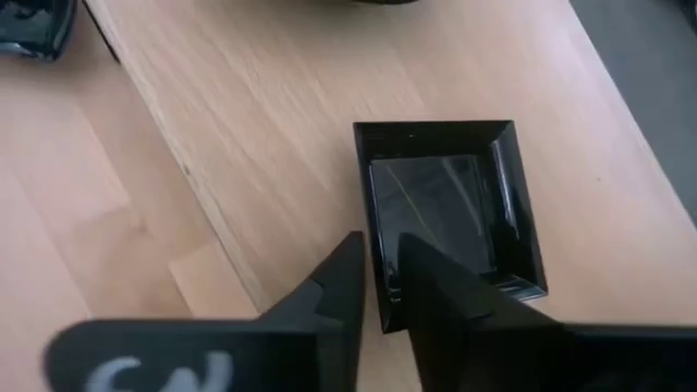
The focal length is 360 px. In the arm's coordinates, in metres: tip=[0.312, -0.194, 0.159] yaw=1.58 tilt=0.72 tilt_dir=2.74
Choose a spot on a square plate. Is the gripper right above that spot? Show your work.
Square plate: at (446, 207)
Spot straight below the gripper: (381, 255)
Gap right in the image ≈ 0.025 m
Gap up in the image ≈ 0.018 m
Image right, in the arm's axes = (cos(yaw), sin(yaw)) = (cos(1.58), sin(1.58)) = (-0.009, 1.000)
Image up, in the arm's axes = (-sin(yaw), cos(yaw)) = (-1.000, -0.009)
Move = gap right * image right + gap up * image up = 0.025 * (-0.009, 1.000) + 0.018 * (-1.000, -0.009) = (-0.018, 0.025) m
New position = tip + move = (0.312, -0.194) + (-0.018, 0.025) = (0.294, -0.169) m
Length of the move = sqrt((-0.018)^2 + 0.025^2) = 0.031 m
Lined up (within 0.02 m)? 0.031 >= 0.02, so no
